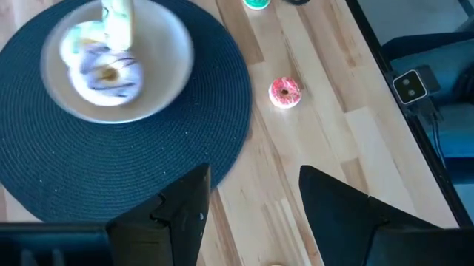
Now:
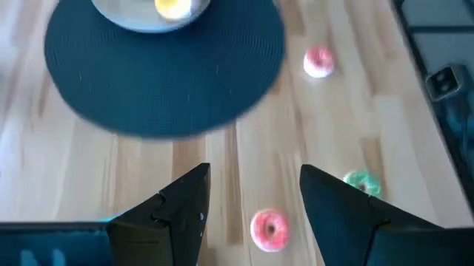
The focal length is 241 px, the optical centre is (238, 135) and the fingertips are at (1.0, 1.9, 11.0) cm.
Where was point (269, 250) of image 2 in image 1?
out of view
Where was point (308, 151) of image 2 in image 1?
[294, 193]
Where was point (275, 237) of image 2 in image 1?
out of view
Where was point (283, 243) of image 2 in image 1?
out of view
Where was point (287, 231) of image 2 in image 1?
out of view
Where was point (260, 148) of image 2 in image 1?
[248, 207]
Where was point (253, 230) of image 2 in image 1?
out of view
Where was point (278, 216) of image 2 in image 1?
out of view
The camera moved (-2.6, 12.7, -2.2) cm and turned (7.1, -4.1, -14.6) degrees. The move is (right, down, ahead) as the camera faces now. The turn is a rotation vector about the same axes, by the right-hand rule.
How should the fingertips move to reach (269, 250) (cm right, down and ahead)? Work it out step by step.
Same point in image 1: out of view, so can't triangulate
Estimated depth ≈ 29.6 cm
Right of the camera = (x − centre x) × depth ÷ focal length = (269 − 238) × 29.6 ÷ 241 = 3.8 cm
Down from the camera = (y − centre y) × depth ÷ focal length = (250 − 135) × 29.6 ÷ 241 = 14.1 cm
Offset = (right, down, depth) − fingertips = (3.8, 14.1, 29.6) − (1.0, 1.9, 11.0) = (2.8, 12.2, 18.6) cm
Between the fingers? no
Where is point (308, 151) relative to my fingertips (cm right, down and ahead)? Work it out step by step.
Same point in image 1: (294, 193)
Lens distortion: small
Without the rotation = (294, 193) rotated by (-7.1, 4.1, 14.6) degrees = (294, 242)
Parallax in y = 242 − 151 = 91 px
Pixels from centre = 242 − 135 = 107 px
Depth = (focal length × move down − pixels from centre × move ahead) ÷ parallax = (241 × 12.7 − 107 × (-2.2)) ÷ 91 = (3060.7 − (-235.4)) ÷ 91 = 3296.1 ÷ 91 = 36.2 cm
Right of the camera = (x − centre x) × depth ÷ focal length = (308 − 238) × 36.2 ÷ 241 = 10.5 cm
Down from the camera = (y − centre y) × depth ÷ focal length = (151 − 135) × 36.2 ÷ 241 = 2.4 cm
Offset = (right, down, depth) − fingertips = (10.5, 2.4, 36.2) − (1.0, 1.9, 11.0) = (9.5, 0.5, 25.2) cm
Between the fingers? no
